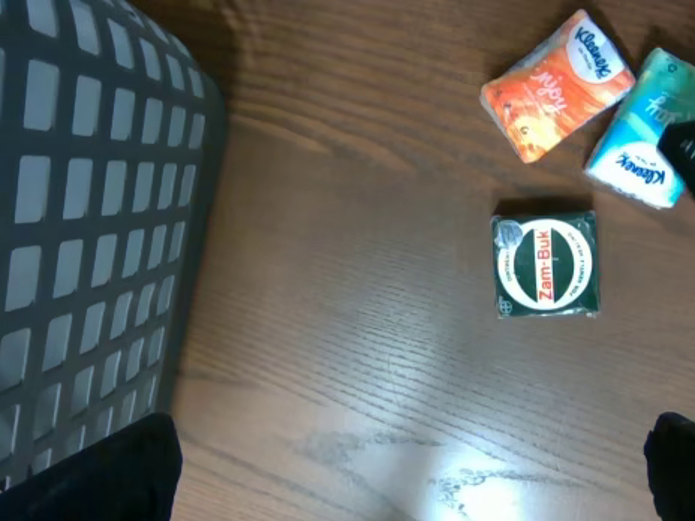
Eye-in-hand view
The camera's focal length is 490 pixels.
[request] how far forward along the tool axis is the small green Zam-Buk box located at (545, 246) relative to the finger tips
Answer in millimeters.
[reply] 198 millimeters
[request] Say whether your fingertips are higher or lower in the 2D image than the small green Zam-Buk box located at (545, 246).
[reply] lower
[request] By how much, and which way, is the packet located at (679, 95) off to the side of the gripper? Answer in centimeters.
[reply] right: 14.7 centimeters
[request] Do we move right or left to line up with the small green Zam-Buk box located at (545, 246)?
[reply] right
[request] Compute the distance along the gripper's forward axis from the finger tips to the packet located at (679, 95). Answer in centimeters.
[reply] 20.7 centimeters
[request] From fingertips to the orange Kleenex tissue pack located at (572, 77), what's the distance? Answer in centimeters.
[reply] 24.3 centimeters
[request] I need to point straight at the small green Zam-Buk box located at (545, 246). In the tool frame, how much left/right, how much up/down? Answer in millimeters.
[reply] right: 83 millimeters and down: 44 millimeters
